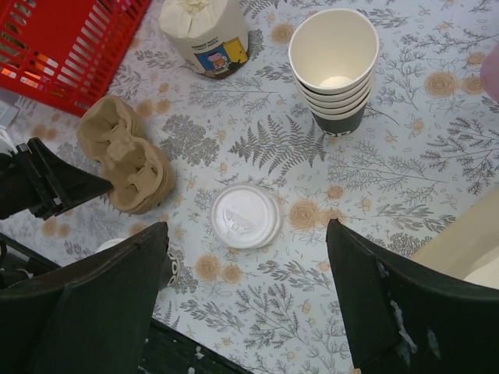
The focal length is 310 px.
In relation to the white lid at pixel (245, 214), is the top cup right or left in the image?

Right.

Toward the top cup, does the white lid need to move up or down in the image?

Up.

